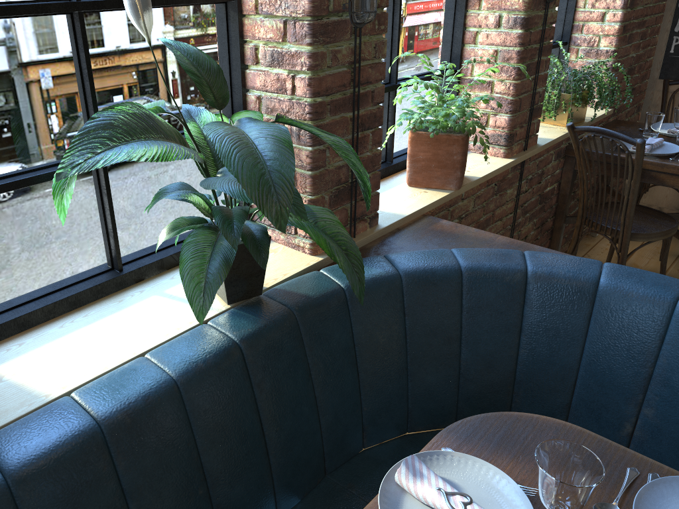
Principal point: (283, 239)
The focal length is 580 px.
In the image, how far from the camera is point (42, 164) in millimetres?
1305

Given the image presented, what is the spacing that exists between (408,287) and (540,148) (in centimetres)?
143

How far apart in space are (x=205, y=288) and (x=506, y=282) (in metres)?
0.83

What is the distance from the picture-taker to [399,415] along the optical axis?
5.28 feet

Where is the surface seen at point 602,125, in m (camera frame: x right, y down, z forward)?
(1.78, -0.64, 3.26)

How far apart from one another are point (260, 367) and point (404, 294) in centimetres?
47

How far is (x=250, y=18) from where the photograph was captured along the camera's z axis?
152cm

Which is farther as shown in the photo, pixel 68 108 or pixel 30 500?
pixel 68 108

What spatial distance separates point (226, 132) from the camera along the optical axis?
1.09m

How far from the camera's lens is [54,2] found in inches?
47.0

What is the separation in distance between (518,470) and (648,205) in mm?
3516

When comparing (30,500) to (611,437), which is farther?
(611,437)

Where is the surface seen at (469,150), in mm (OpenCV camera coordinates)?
(805, -388, 2535)

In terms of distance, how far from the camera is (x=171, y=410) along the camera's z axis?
1.15 meters

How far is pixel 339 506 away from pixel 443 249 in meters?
0.74

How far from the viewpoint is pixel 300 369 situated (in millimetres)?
1388

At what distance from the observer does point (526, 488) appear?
3.58 ft

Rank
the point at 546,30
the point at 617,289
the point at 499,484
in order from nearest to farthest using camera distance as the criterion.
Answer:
1. the point at 499,484
2. the point at 617,289
3. the point at 546,30

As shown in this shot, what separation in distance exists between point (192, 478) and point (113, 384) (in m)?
0.25

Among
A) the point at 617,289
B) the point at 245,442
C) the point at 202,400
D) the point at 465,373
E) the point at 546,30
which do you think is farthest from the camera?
the point at 546,30

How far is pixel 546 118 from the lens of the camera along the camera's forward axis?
9.68 feet

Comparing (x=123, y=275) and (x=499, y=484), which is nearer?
(x=499, y=484)

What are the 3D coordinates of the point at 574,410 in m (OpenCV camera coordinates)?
(0.77, 0.45, 1.55)
